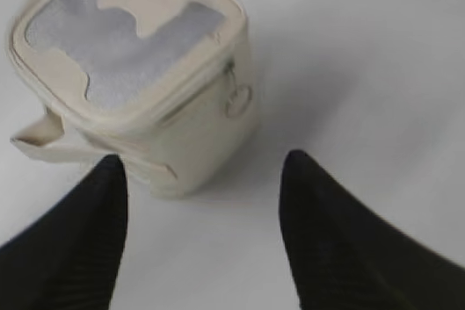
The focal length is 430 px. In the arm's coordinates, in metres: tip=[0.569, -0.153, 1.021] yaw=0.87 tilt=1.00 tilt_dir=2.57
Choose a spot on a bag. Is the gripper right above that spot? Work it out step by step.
Bag: at (135, 61)
Spot straight below the gripper: (260, 298)
Gap right in the picture ≈ -0.065 m
Gap up in the picture ≈ 0.134 m
Picture right, in the arm's axes = (cos(yaw), sin(yaw)) = (cos(0.87), sin(0.87)) = (0.645, 0.764)
Picture up, in the arm's axes = (-sin(yaw), cos(yaw)) = (-0.764, 0.645)
Move = gap right × picture right + gap up × picture up = -0.065 × (0.645, 0.764) + 0.134 × (-0.764, 0.645) = (-0.144, 0.037) m
Goal = tip + move = (0.569, -0.153) + (-0.144, 0.037) = (0.425, -0.116) m
Length of the move = √((-0.144)² + 0.037²) = 0.149 m
Lined up (within 0.02 m)? 0.149 ≥ 0.02, so no
